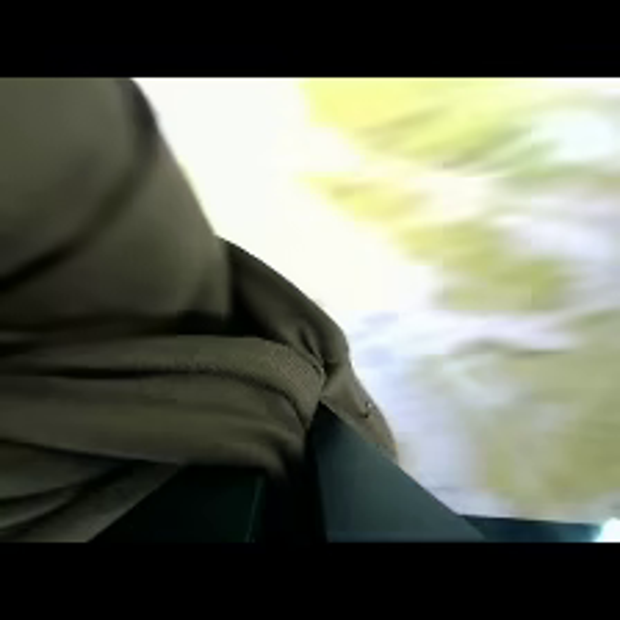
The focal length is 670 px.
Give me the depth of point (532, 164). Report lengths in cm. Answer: 24.0 cm
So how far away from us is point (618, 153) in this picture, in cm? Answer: 24.1 cm
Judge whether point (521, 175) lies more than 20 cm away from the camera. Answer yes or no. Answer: yes
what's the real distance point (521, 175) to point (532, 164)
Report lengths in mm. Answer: 5 mm
